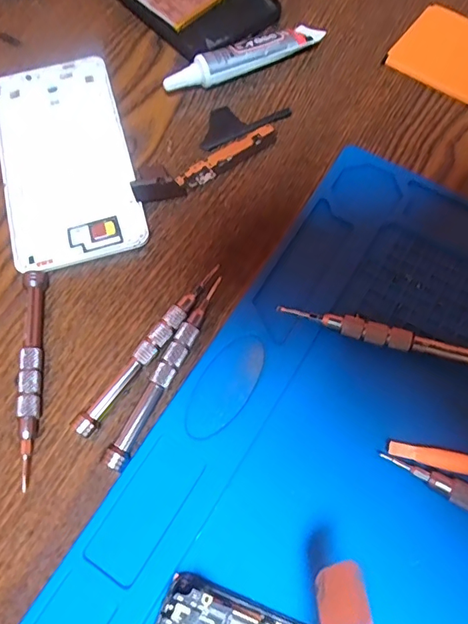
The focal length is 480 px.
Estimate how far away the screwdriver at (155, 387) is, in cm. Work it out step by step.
Edge pixels: (220, 279), (110, 469)
Real size parallel to the image plane ≈ 10.5 cm
Size in pixels = √((220 − 110)² + (469 − 279)²) = 220 px
Depth = focal length × real size ÷ size in pixels = 480 × 10.5 ÷ 220 = 22.9 cm
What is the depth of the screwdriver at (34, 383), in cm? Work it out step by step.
Edge pixels: (35, 271), (24, 493)
Real size parallel to the image plane ≈ 10.6 cm
Size in pixels = √((35 − 24)² + (493 − 271)²) = 222 px
Depth = focal length × real size ÷ size in pixels = 480 × 10.6 ÷ 222 = 22.9 cm
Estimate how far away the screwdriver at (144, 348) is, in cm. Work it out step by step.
Edge pixels: (219, 267), (78, 433)
Real size parallel to the image plane ≈ 10.6 cm
Size in pixels = √((219 − 78)² + (433 − 267)²) = 218 px
Depth = focal length × real size ÷ size in pixels = 480 × 10.6 ÷ 218 = 23.3 cm
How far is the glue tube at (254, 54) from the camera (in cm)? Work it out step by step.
Edge pixels: (162, 84), (326, 33)
Real size parallel to the image plane ≈ 10.7 cm
Size in pixels = √((326 − 162)² + (84 − 33)²) = 172 px
Depth = focal length × real size ÷ size in pixels = 480 × 10.7 ÷ 172 = 29.9 cm
